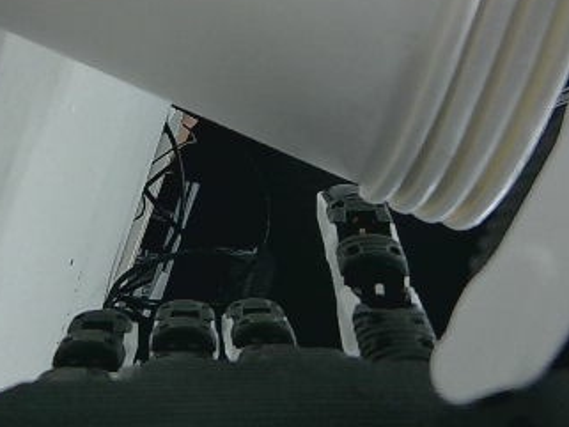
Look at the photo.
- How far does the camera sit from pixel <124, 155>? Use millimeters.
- 451 millimeters
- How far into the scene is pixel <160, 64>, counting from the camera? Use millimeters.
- 145 millimeters
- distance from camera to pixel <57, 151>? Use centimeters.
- 31.1 centimeters
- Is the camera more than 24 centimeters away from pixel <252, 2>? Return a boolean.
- false
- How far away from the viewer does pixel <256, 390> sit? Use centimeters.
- 9.4 centimeters
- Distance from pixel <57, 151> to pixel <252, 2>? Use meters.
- 0.199 meters
